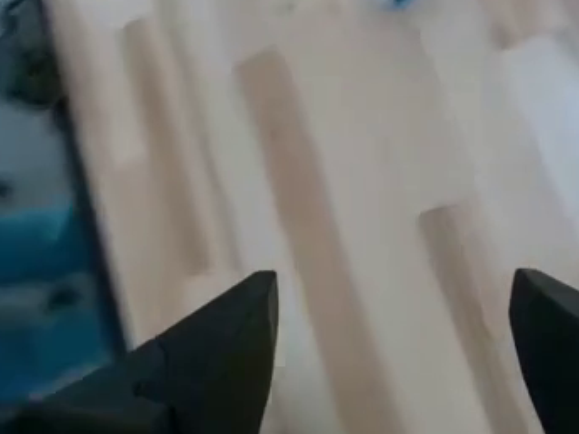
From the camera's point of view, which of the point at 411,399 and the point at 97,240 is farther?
the point at 97,240

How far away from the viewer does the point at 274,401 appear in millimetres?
380

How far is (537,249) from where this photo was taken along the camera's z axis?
0.32m

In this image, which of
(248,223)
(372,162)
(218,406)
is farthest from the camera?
(248,223)

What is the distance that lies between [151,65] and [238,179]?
0.403ft

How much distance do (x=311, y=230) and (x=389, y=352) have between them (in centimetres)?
9.6

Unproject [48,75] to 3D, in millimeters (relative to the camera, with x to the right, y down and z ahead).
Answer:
(-188, -112, 447)

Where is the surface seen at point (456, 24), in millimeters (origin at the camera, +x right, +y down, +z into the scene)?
(111, -128, 349)

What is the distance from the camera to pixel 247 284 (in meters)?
0.10

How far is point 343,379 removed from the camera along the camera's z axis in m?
0.36

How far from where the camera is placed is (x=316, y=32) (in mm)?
387

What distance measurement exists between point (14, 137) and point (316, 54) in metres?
1.46

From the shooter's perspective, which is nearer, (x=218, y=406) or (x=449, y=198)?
(x=218, y=406)

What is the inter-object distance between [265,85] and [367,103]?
0.258 ft

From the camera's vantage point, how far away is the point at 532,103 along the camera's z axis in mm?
327

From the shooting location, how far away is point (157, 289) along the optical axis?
42.2 cm

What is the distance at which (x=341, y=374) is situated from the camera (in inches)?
14.28

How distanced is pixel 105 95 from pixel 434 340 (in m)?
0.32

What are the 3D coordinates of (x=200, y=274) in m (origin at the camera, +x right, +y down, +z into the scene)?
(-0.063, 0.042, 0.409)

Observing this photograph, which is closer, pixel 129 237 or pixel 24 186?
pixel 129 237

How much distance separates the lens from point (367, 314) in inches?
14.12

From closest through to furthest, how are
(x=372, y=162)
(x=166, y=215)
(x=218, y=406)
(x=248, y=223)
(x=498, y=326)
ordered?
(x=218, y=406)
(x=498, y=326)
(x=372, y=162)
(x=248, y=223)
(x=166, y=215)

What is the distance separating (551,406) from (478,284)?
0.849 feet
